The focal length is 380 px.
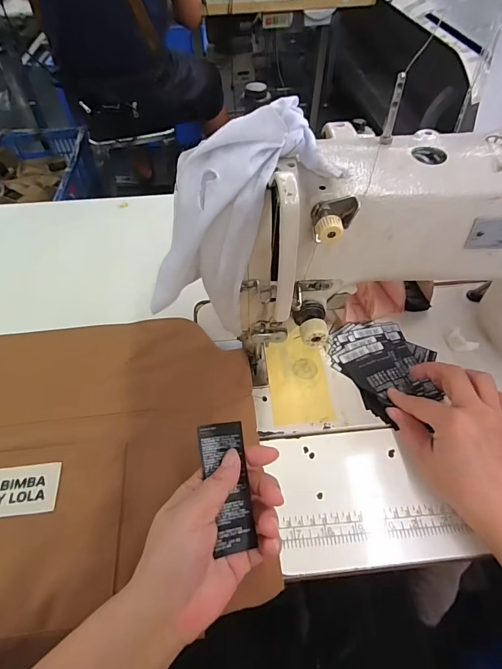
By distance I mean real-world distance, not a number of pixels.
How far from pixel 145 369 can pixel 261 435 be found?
138mm

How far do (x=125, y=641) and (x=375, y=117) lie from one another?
2.231 metres

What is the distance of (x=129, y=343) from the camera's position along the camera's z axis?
0.407 meters

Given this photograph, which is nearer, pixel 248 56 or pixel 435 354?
pixel 435 354

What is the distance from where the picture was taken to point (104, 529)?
0.309 meters

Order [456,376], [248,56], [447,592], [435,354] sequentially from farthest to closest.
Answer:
[248,56] > [447,592] > [435,354] > [456,376]

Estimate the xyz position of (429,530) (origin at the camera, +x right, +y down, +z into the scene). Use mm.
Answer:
(143, 158, 307)

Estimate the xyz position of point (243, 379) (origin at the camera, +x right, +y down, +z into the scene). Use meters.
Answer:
(-0.008, 0.045, 0.384)

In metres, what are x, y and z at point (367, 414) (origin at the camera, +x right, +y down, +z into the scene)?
(0.113, 0.077, 0.372)

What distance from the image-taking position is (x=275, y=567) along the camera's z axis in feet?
0.956

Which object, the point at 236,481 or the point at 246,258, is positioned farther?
the point at 236,481

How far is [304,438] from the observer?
35.9 cm

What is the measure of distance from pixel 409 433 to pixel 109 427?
277mm

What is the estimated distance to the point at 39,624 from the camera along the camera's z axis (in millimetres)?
276

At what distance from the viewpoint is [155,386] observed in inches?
15.19

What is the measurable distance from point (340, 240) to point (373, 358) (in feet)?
0.659

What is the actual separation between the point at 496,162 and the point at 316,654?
1.660 feet

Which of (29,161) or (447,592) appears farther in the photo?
(29,161)

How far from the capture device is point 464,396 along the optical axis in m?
0.315

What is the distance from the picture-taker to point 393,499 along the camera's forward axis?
0.324 meters

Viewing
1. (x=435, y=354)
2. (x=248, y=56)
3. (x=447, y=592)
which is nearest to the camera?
(x=435, y=354)

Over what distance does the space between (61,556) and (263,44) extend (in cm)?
229.3

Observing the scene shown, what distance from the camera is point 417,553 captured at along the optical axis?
29.8 centimetres
